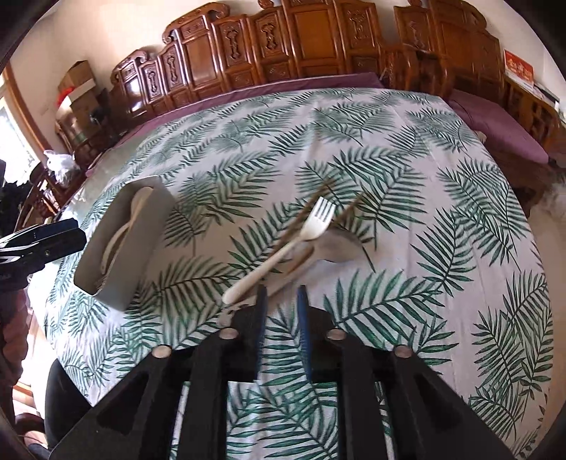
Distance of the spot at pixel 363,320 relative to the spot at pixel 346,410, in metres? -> Best guess: 0.141 m.
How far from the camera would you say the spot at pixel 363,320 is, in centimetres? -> Somewhere near 17.2 cm.
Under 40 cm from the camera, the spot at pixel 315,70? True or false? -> false
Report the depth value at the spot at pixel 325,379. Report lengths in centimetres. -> Looks like 6.6 cm.
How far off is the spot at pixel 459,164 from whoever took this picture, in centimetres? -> About 24.6 cm from the camera.
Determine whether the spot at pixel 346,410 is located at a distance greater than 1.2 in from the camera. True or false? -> true
